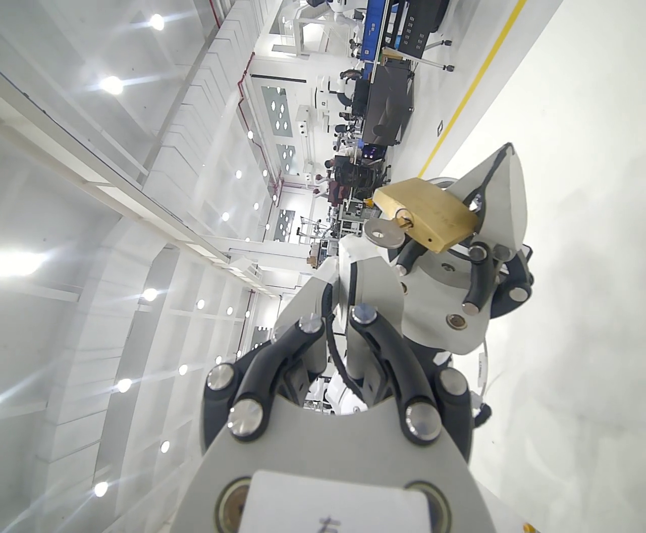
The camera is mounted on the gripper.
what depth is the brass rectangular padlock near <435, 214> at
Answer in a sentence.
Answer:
The distance between the lens and the brass rectangular padlock near <435, 214> is 13.0 cm.
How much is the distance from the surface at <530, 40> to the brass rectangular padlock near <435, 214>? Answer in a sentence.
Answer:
Measured in 3D, the distance from the surface at <530, 40> to the brass rectangular padlock near <435, 214> is 185.7 cm.
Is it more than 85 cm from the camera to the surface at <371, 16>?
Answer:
Yes
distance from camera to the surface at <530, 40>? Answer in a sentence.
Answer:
The surface at <530, 40> sits 117.4 cm from the camera.
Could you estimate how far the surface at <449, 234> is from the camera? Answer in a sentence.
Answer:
From the viewpoint of this photo, the surface at <449, 234> is 12.2 cm away.
